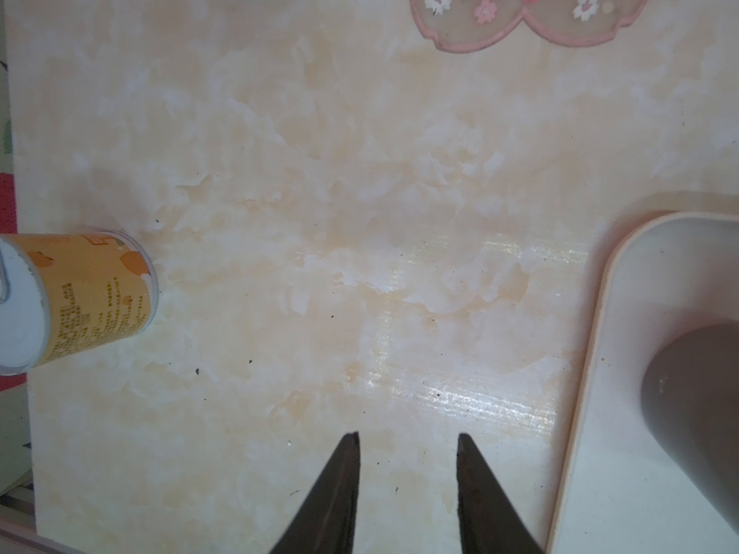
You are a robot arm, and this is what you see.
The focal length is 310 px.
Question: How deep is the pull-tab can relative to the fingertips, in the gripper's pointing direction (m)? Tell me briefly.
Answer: Around 0.083 meters to go.

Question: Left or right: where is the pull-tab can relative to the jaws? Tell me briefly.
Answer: I'm going with left.

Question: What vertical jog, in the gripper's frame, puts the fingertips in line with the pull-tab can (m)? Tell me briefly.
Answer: Looks like 0.001 meters up.

